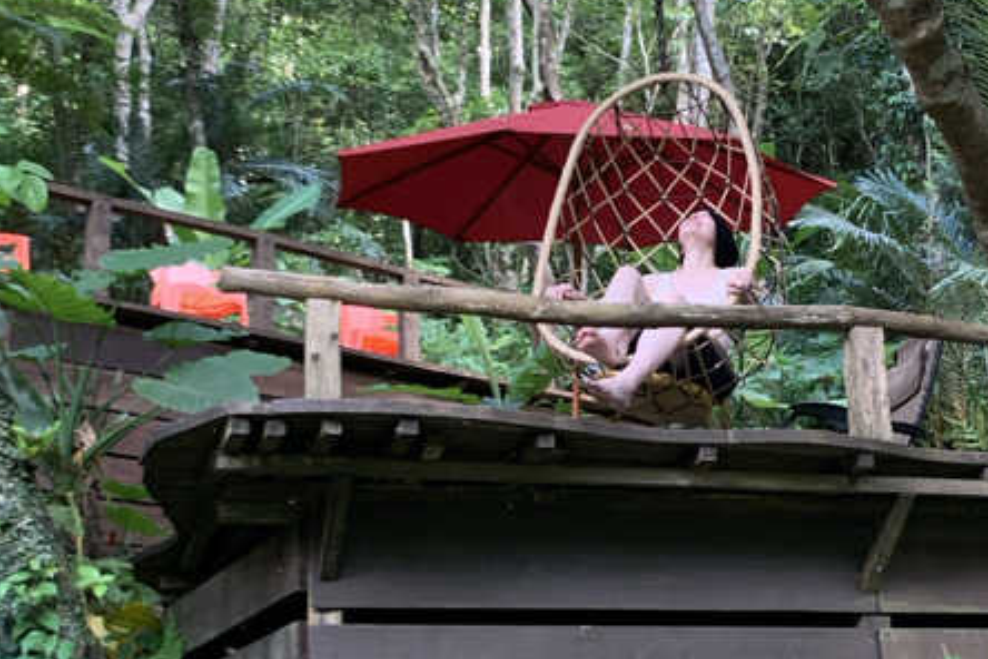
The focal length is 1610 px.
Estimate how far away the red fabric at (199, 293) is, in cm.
649.2
